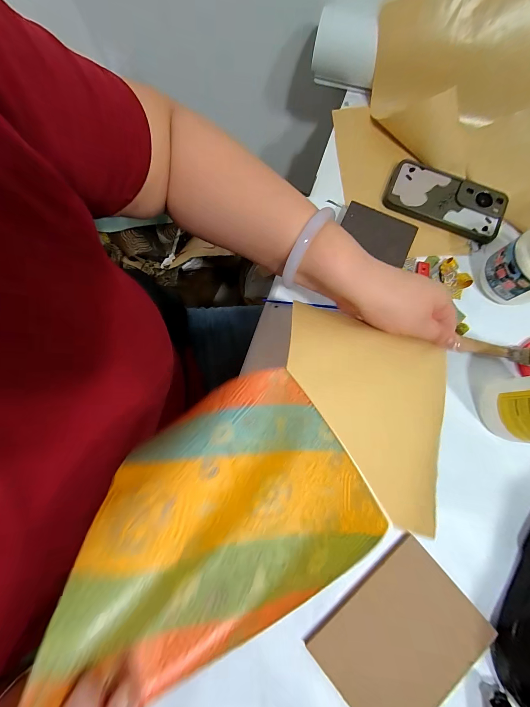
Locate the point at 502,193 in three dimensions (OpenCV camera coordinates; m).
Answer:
(0.336, -0.226, 0.400)

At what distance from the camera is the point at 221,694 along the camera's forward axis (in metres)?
0.297

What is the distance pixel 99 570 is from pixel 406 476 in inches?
9.29

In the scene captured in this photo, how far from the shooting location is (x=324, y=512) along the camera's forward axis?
0.178 m

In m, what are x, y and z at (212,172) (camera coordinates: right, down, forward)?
(-0.047, -0.161, 0.252)

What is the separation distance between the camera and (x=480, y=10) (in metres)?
0.353

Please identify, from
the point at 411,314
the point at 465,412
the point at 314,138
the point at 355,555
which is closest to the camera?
the point at 355,555

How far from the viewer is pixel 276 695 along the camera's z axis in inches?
11.54

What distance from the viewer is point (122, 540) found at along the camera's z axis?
128mm

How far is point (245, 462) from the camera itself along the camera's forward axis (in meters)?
0.165

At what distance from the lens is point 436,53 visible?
396 mm

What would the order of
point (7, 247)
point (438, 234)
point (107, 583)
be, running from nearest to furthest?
point (107, 583), point (7, 247), point (438, 234)

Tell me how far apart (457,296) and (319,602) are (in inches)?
16.20

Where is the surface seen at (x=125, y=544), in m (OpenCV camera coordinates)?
(-0.063, 0.086, 0.128)

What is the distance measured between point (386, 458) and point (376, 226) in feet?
0.995

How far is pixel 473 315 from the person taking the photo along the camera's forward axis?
1.241ft

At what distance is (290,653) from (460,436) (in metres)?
0.309

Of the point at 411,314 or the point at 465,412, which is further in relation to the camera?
the point at 465,412

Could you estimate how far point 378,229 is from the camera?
388 mm

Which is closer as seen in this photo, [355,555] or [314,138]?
[355,555]

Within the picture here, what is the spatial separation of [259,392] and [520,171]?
1.709 feet

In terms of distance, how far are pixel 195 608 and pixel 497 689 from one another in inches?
15.31

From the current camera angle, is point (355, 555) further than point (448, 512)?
No
